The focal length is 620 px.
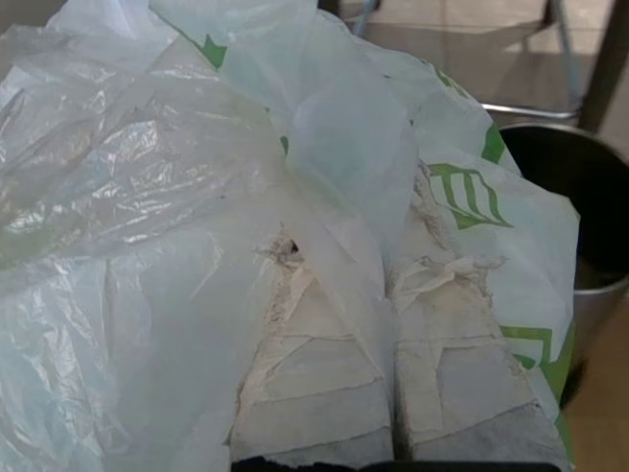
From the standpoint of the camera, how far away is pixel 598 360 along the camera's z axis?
808 mm

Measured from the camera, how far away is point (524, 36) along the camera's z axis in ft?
3.97

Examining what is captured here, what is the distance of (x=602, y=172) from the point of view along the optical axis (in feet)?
2.03

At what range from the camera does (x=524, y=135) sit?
2.085 feet

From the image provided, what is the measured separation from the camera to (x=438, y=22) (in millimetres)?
1249

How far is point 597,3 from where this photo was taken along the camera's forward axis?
1274mm
